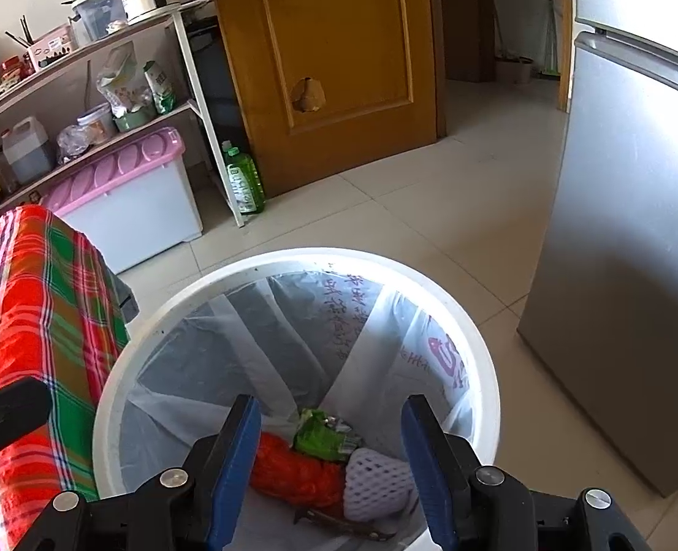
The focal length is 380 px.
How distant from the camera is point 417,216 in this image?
3.672ft

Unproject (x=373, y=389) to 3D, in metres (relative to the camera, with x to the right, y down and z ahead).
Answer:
(0.029, 0.093, 0.299)

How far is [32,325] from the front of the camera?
0.21 metres

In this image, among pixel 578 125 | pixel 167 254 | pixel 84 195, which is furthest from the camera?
pixel 167 254

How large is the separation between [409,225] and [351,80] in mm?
558

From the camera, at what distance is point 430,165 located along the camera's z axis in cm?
136.4

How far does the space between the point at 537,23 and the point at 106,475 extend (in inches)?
142.40

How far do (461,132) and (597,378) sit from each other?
136.5 cm

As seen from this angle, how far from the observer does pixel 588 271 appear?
481 millimetres

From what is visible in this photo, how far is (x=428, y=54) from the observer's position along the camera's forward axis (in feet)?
4.07

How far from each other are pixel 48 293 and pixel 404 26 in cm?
135.4

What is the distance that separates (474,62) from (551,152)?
1.26m

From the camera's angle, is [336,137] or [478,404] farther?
[336,137]

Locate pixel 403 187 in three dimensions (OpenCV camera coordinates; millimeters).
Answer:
(217, -302, 1252)

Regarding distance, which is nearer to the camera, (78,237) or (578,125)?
(578,125)

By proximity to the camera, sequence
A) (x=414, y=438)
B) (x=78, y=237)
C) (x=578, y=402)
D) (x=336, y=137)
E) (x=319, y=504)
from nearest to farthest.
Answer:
(x=414, y=438), (x=319, y=504), (x=78, y=237), (x=578, y=402), (x=336, y=137)

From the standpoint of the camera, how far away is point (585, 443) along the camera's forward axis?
54.2 centimetres

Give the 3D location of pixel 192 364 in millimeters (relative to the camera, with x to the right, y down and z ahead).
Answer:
(-115, 68, 273)

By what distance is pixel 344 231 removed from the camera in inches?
43.25

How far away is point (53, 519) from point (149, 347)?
0.20m

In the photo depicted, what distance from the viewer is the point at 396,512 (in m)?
0.27

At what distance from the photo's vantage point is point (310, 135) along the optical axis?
4.026 ft

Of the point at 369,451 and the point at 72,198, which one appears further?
the point at 72,198
